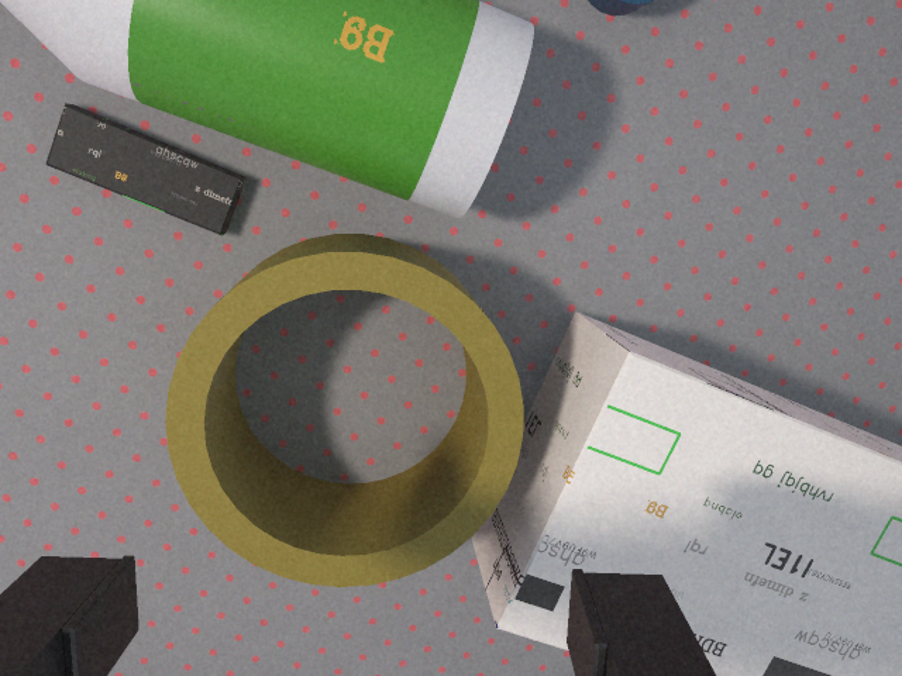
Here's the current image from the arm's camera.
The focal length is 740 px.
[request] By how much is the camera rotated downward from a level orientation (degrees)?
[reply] 75
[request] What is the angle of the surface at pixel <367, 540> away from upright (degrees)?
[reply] 0
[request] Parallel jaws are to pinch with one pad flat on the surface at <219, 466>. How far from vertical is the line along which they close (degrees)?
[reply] 89
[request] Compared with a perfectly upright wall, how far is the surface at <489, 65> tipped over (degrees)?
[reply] 70
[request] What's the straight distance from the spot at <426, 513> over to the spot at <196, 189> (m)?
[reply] 0.12
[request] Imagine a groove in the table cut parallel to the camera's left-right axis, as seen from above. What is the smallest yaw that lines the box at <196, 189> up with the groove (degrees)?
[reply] 24
